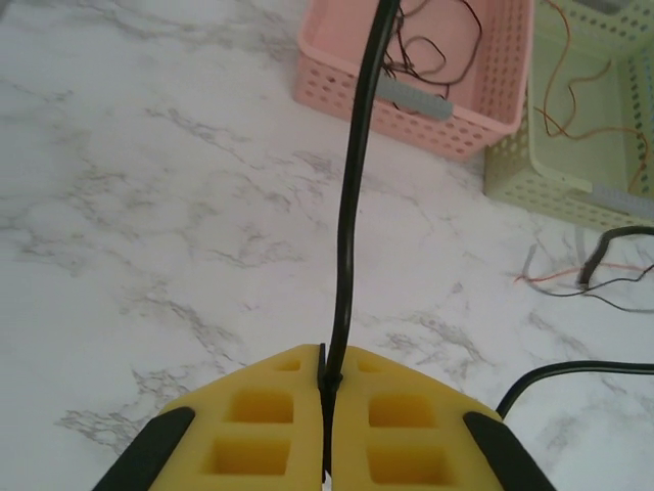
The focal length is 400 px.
Measured from the camera, the farther of the spot at pixel (81, 342) and the pink basket at (439, 139) is the pink basket at (439, 139).
Of the spot at pixel (495, 220) and the spot at pixel (312, 270), the lower depth value goes to the spot at pixel (312, 270).
From the lens, the spot at pixel (436, 267) is about 15.1 inches away.
